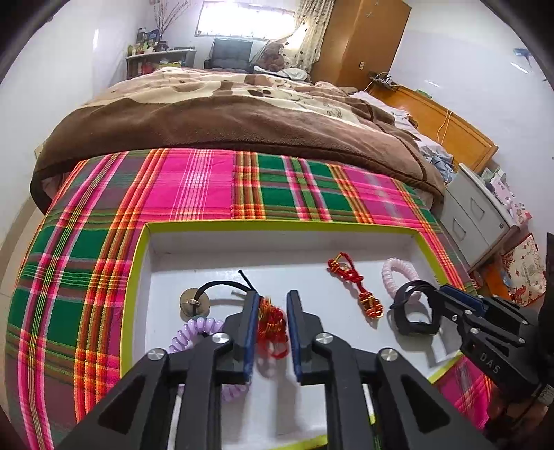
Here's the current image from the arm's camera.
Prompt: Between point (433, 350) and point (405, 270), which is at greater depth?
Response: That's point (405, 270).

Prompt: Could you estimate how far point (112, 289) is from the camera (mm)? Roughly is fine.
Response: Estimated at 127 mm.

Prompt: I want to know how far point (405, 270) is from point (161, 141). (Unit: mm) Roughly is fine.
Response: approx 587 mm

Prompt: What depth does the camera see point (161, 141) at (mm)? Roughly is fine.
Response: About 454 mm from the camera.

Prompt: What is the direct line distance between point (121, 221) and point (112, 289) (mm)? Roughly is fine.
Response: About 74 mm.

